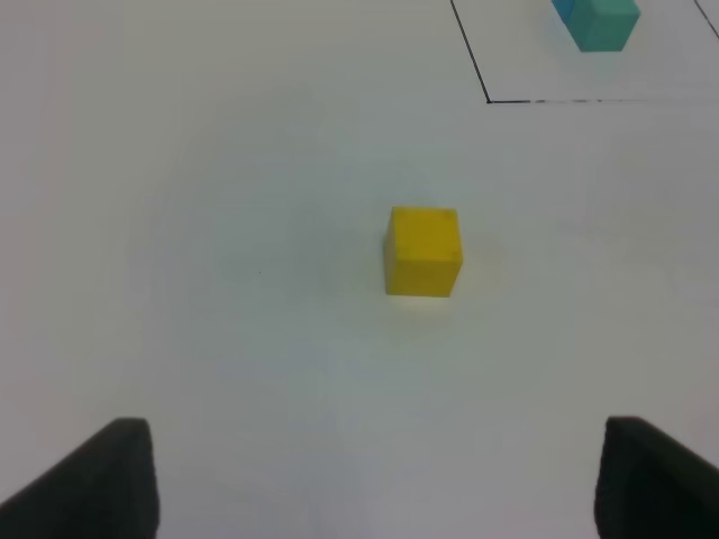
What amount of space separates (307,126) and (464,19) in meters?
0.20

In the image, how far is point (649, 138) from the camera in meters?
0.53

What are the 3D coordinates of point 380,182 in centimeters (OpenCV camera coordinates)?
(1.0, -6.5, 48.0)

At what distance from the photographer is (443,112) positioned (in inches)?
20.97

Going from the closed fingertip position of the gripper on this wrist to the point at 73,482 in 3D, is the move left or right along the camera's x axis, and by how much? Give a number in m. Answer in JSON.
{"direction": "left", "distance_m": 0.044}

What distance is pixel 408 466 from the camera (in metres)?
0.35

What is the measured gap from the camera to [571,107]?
21.66 inches

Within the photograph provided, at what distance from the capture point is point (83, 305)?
0.40 m

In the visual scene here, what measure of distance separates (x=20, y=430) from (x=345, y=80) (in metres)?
0.34

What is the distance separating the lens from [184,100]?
0.51 meters

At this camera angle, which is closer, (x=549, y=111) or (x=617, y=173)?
(x=617, y=173)

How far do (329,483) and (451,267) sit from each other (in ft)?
0.45

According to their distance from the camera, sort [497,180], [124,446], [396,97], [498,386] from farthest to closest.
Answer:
[396,97], [497,180], [498,386], [124,446]

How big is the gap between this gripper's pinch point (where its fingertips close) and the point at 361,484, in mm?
236

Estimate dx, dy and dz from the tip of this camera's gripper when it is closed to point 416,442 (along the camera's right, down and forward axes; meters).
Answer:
(0.023, 0.060, 0.239)

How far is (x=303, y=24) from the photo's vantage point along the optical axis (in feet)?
1.92

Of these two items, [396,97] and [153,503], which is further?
[396,97]

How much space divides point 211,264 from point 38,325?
102mm

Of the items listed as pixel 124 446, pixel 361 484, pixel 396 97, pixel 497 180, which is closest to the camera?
pixel 124 446

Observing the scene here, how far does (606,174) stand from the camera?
50.6 cm

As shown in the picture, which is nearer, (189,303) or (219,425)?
(219,425)

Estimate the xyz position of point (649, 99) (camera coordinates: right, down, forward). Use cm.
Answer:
(23.3, -14.3, 56.4)

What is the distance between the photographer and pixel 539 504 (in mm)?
349

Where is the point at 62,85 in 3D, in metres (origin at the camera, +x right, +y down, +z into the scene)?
(-0.226, -0.140, 0.512)

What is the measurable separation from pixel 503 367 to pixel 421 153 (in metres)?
0.18

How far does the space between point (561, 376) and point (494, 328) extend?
1.85 inches

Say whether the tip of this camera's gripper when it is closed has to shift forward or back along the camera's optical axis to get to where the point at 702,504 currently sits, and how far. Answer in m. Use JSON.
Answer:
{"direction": "back", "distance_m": 0.033}
